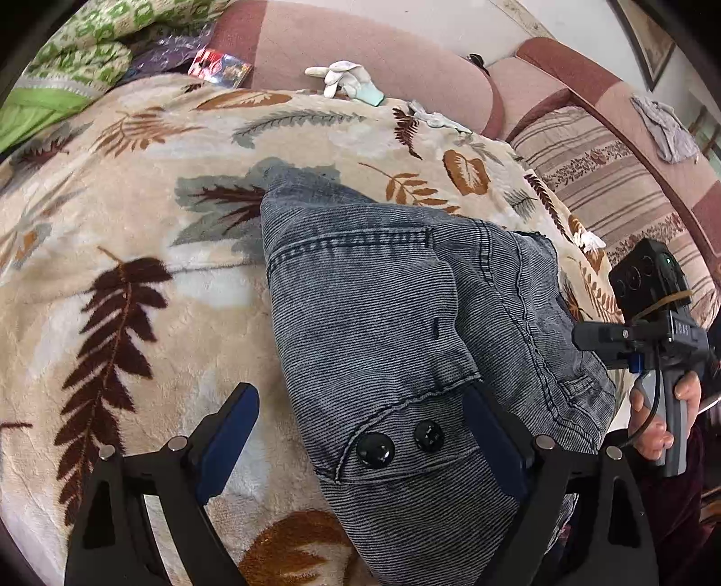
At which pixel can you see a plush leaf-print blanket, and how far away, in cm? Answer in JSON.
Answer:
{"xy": [135, 271], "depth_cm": 12.5}

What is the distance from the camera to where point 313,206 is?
139 millimetres

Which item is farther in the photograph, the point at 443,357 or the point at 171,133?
the point at 171,133

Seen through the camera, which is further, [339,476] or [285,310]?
[285,310]

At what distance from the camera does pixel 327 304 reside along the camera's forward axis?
12.0cm

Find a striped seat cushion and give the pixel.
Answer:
[609, 180]

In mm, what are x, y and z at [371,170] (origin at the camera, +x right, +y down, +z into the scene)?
(14, -152, 274)

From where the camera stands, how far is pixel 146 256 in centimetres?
13.3

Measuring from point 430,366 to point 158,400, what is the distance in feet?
0.419

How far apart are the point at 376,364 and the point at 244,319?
7.6 cm

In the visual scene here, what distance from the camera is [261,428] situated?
114 mm

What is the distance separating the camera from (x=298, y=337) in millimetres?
117

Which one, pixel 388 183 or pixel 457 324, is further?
pixel 388 183

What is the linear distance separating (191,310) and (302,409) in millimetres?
82

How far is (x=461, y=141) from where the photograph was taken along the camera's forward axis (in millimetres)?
473

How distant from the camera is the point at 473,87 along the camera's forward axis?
509 mm

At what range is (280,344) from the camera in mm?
122

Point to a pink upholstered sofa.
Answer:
(361, 59)

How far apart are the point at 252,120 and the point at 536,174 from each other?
2.298 ft

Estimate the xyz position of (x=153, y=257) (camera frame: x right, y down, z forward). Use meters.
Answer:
(-0.127, -0.032, 0.134)
